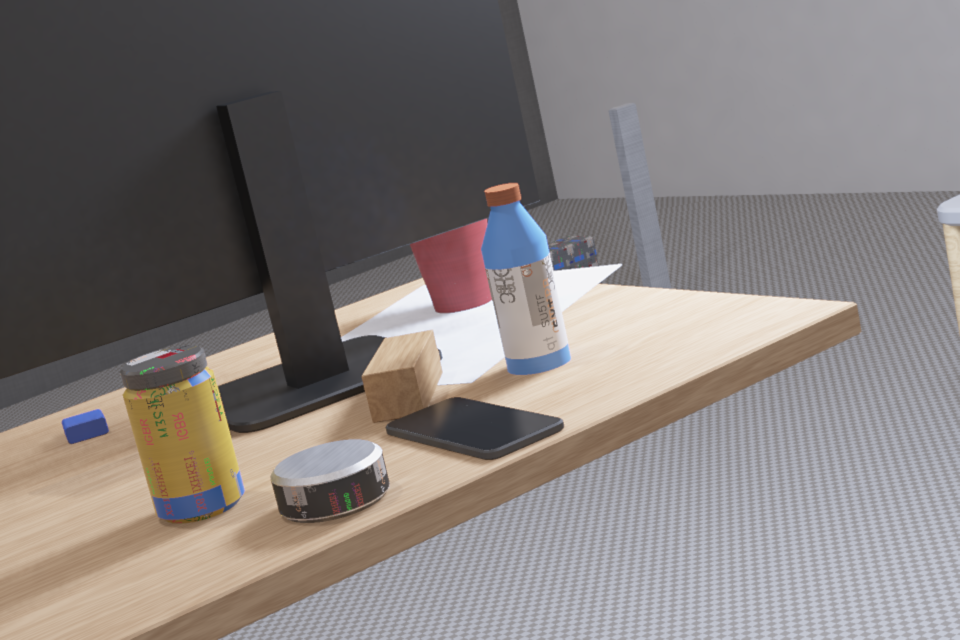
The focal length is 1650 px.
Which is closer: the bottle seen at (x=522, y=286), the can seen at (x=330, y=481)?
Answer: can
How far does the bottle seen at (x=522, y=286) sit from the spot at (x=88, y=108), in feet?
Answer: 1.3
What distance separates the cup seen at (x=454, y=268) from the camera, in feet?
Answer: 5.7
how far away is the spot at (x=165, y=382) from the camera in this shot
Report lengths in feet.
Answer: 4.0
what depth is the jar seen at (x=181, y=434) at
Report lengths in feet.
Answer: 4.0
